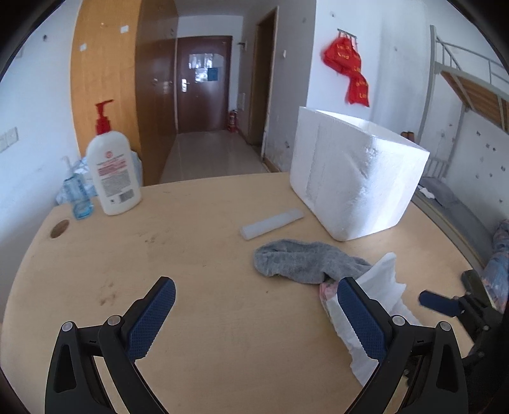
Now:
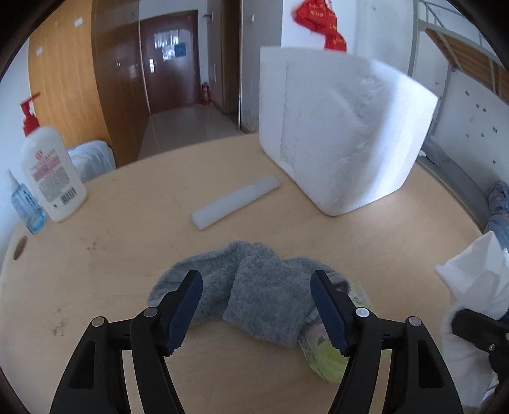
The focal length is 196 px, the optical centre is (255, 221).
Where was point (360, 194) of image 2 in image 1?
[360, 227]
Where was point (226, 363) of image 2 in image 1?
[261, 327]
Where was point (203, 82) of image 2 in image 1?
[231, 109]
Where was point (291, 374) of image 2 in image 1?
[305, 339]
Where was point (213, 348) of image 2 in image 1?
[253, 317]
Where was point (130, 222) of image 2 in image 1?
[187, 227]
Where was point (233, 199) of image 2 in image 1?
[270, 222]
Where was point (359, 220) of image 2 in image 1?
[359, 246]
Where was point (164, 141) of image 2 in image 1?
[189, 162]
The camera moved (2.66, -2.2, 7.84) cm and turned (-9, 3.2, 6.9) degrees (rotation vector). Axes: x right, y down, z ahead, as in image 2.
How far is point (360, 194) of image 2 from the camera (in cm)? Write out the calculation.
Same point in image 1: (360, 227)
Lens distortion: too large to triangulate
Estimated depth ≈ 18.6 cm
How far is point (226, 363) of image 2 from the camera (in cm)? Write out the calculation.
Same point in image 1: (261, 327)
Lens distortion: too large to triangulate
Estimated depth ≈ 10.7 cm
